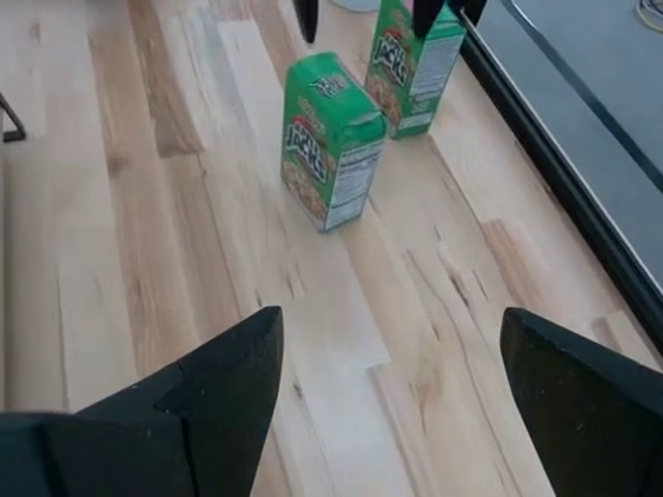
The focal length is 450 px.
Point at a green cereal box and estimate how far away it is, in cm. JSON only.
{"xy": [334, 122], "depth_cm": 29.0}
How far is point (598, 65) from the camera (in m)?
2.209
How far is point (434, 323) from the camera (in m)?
0.364
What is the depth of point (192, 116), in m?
0.436
